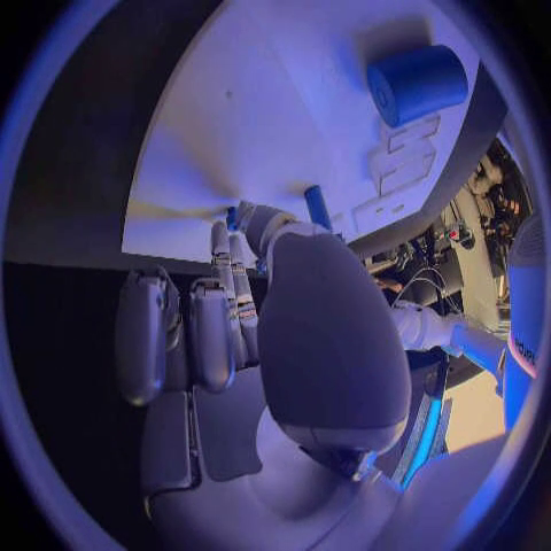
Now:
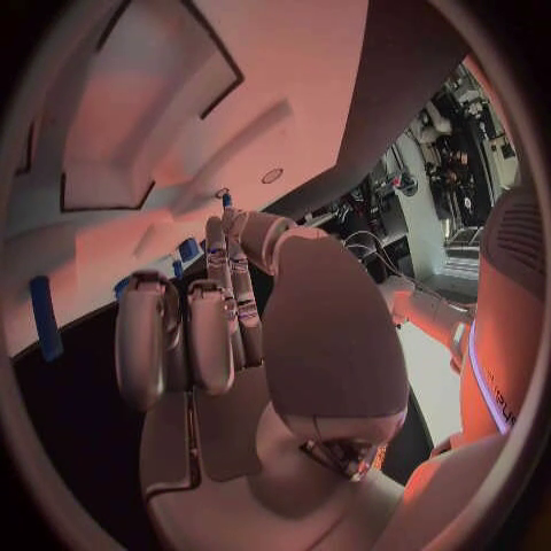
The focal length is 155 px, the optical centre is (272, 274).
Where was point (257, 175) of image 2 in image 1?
[393, 206]
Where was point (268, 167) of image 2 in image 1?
[399, 203]
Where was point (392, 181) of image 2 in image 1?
[449, 233]
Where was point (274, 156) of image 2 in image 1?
[404, 198]
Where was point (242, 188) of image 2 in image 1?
[383, 211]
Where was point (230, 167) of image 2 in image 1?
[392, 197]
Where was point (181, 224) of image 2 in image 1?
[350, 220]
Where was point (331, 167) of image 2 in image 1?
[417, 211]
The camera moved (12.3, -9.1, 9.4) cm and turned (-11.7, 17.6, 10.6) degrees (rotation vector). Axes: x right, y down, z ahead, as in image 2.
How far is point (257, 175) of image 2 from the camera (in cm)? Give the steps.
Match in image 1: (393, 206)
Lens distortion: too large to triangulate
Depth ~ 12.7 cm
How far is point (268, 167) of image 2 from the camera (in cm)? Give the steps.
Match in image 1: (399, 203)
Lens distortion: too large to triangulate
Depth ~ 12.3 cm
